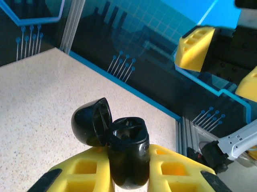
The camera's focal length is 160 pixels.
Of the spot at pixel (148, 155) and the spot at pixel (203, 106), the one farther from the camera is the spot at pixel (203, 106).
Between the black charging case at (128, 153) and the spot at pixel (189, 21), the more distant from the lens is the spot at pixel (189, 21).
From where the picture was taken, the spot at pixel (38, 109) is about 47.1 cm away.
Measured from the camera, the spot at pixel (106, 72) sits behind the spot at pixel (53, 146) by 42.7 cm.
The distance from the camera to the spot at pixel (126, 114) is 64.6 cm.
